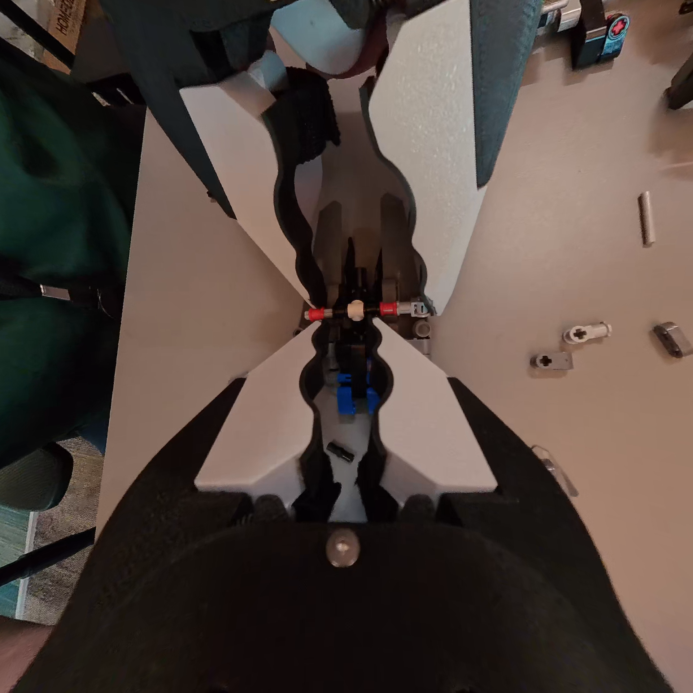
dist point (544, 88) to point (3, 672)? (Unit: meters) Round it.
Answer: 0.45
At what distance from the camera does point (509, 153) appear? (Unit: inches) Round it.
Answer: 6
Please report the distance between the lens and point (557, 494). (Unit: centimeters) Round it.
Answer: 6
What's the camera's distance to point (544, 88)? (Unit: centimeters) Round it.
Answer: 15
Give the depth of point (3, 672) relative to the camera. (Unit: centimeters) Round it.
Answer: 17
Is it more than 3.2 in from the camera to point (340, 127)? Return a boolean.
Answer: true
